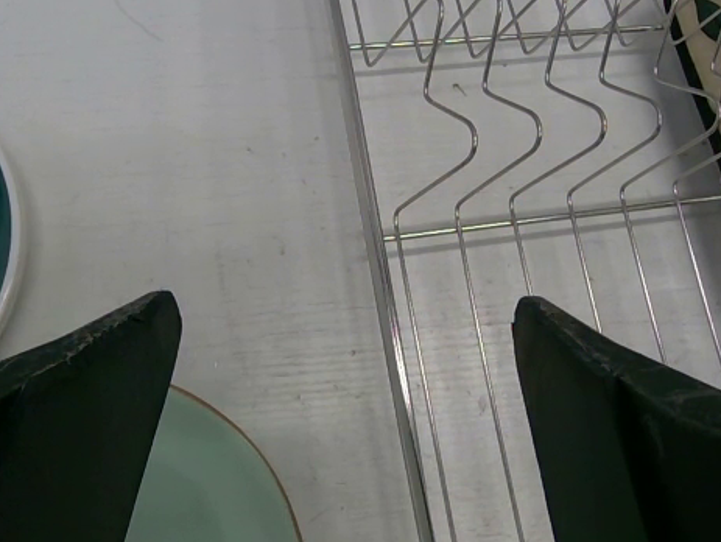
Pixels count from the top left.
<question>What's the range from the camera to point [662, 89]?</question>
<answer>~363 mm.</answer>
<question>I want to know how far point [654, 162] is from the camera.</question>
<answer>~351 mm.</answer>
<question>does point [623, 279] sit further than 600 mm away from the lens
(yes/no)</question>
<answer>No.</answer>
